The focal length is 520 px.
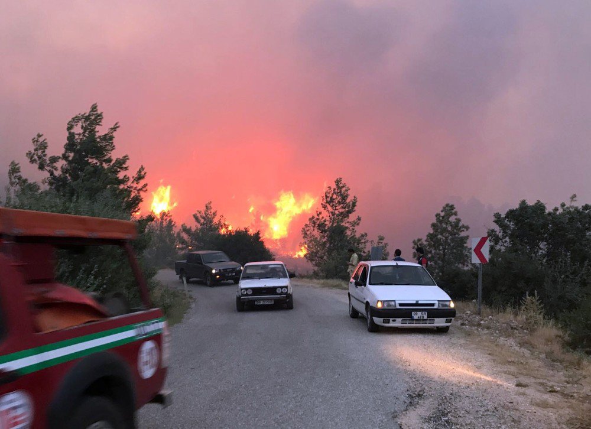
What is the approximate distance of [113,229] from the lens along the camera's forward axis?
432cm

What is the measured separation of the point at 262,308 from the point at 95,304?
1397 centimetres

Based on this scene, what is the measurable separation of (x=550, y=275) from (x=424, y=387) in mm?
25684

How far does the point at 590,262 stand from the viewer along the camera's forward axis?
36.8 m

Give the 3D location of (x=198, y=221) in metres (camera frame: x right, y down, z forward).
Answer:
(-14.78, 1.04, 79.81)

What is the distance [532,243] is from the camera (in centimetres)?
4131

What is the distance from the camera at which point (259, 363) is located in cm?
873

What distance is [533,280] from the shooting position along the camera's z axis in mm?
26422

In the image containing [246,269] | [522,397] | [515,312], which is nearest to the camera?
[522,397]

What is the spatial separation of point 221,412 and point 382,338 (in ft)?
20.0

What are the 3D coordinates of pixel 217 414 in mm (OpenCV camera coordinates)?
(-877, 2258, 5891)

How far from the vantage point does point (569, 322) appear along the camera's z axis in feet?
37.8

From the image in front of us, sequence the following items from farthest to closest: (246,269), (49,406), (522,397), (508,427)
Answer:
(246,269) → (522,397) → (508,427) → (49,406)

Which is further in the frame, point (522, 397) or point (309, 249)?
point (309, 249)

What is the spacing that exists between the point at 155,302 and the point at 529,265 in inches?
751

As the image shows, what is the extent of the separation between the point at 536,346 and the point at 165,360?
28.5 ft

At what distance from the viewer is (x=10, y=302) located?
2.78m

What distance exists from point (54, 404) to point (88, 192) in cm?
1969

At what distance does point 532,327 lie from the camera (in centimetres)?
1309

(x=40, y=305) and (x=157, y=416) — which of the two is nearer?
(x=40, y=305)

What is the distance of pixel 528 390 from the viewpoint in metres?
7.11

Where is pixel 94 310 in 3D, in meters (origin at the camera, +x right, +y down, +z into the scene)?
(-1.64, 0.79, 4.28)

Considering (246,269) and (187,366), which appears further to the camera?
(246,269)
